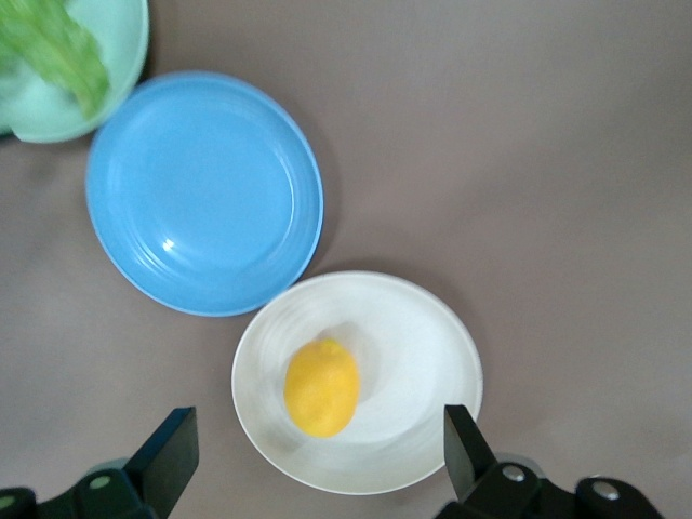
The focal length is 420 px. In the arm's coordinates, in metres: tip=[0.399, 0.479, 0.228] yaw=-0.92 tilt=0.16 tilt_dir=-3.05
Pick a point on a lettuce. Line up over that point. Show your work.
Lettuce: pixel (39, 32)
Where the gripper would land: (352, 274)
Gap right in the image ≈ -0.248 m
Gap up in the image ≈ 0.195 m
Image right, in the arm's axes = (cos(yaw), sin(yaw)) = (cos(-0.92), sin(-0.92)) = (0.606, -0.796)
Image up, in the arm's axes = (-sin(yaw), cos(yaw)) = (0.796, 0.606)
Move = gap right · image right + gap up · image up = -0.248 · (0.606, -0.796) + 0.195 · (0.796, 0.606) = (0.005, 0.316) m
New position = tip + move = (0.399, 0.479) + (0.005, 0.316) = (0.404, 0.795) m
Length of the move = √(0.005² + 0.316²) = 0.316 m
Lined up to begin with (within 0.02 m)? 0.316 ≥ 0.02, so no
